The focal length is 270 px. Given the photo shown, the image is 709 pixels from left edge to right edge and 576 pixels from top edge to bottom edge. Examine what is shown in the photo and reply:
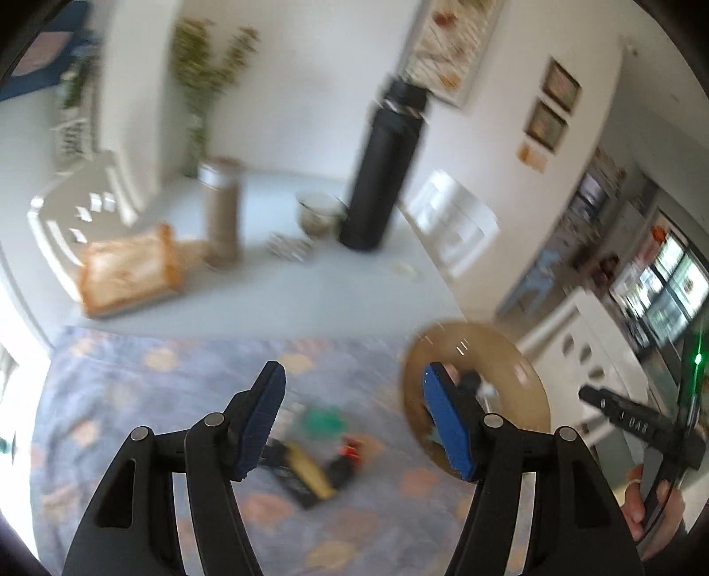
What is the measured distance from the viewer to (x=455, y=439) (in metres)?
0.075

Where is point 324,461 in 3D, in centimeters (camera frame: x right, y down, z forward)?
(-3.1, 19.5, 27.7)

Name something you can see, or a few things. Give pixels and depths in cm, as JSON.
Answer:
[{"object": "small bowl", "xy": [317, 211], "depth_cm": 54.9}, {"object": "tan canister", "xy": [222, 213], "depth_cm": 38.8}, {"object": "white table", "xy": [275, 301], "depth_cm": 44.1}, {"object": "placemat", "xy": [133, 399], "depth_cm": 24.6}, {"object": "plate", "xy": [527, 399], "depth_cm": 35.3}, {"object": "tall black bottle", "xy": [381, 177], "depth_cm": 49.0}]

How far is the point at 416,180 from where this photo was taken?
1000 mm

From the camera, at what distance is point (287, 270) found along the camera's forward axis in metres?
0.508

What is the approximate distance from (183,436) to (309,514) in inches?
9.93

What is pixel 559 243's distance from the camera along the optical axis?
3.194 meters

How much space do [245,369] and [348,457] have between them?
0.576ft

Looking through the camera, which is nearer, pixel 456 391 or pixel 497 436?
pixel 497 436

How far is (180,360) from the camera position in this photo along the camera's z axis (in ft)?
1.025

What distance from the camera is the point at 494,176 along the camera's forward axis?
1016mm

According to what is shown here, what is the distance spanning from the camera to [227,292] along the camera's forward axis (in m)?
0.427

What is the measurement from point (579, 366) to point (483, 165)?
2.895ft

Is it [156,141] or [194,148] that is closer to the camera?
[156,141]

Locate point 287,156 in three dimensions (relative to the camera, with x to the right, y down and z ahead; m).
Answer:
(-0.221, -0.484, 0.838)

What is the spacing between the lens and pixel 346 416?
0.328 m

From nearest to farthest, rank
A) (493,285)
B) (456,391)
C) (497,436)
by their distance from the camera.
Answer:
(497,436), (456,391), (493,285)

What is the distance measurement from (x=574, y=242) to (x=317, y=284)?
15.184ft
